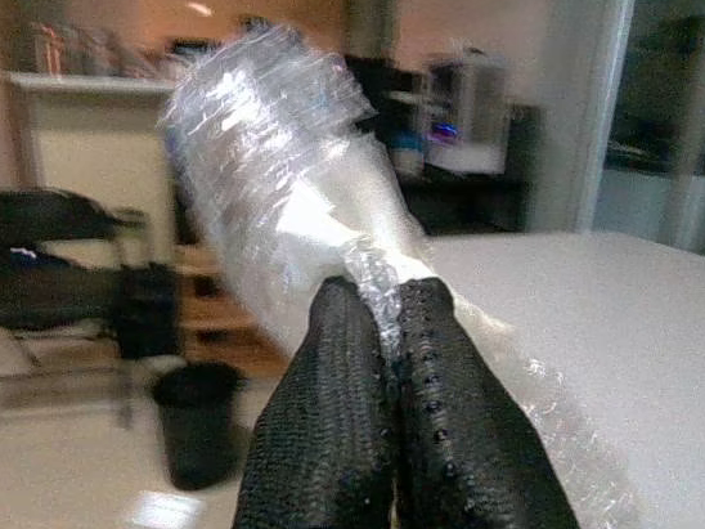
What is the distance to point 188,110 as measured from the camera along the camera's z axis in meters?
0.139

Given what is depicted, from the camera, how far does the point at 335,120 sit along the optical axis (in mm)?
133

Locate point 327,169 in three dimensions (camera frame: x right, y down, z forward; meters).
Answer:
(-0.006, -0.023, 0.124)

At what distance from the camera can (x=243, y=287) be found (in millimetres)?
134

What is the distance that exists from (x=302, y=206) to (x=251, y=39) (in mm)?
54

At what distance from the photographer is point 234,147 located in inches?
5.19

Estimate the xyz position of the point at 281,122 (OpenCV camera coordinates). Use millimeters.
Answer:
(-18, -36, 131)

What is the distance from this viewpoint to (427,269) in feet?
0.330

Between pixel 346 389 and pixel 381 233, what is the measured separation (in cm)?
5.3

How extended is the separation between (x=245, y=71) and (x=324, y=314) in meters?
0.086

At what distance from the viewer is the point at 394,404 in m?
0.072

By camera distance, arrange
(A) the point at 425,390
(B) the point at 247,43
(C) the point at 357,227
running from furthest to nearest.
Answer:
(B) the point at 247,43, (C) the point at 357,227, (A) the point at 425,390

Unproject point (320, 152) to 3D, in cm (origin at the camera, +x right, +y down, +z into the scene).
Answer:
(-0.8, -2.7, 12.6)

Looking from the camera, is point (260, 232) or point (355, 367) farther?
point (260, 232)

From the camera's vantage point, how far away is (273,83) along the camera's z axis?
0.136m

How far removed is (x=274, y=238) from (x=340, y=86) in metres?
0.049

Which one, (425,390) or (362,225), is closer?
(425,390)

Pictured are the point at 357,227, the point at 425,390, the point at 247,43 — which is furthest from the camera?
the point at 247,43

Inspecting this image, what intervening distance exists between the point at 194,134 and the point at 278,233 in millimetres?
41

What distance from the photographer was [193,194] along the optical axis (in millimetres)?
141

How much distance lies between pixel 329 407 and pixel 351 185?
69 mm

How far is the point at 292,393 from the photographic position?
6.6cm
